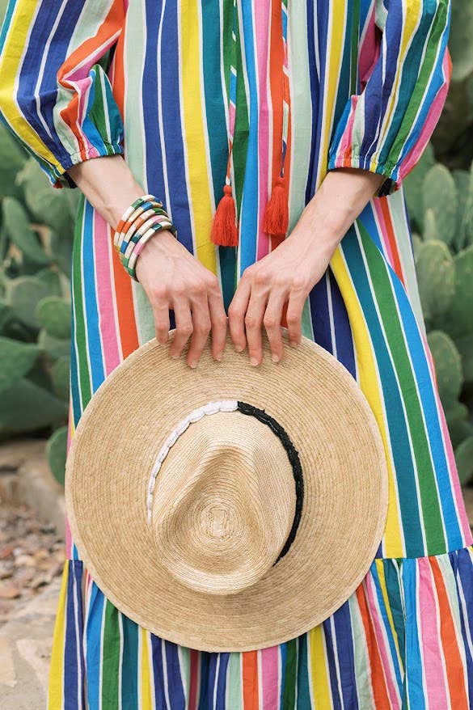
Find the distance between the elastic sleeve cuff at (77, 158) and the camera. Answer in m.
1.598 metres
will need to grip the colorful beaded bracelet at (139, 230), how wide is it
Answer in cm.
7.9 centimetres
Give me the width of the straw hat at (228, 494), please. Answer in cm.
35.6 centimetres
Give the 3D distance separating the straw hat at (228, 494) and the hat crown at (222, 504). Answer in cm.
1.3 centimetres
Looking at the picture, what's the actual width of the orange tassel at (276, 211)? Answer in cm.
2.5 centimetres
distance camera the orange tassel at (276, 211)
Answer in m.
1.596 metres
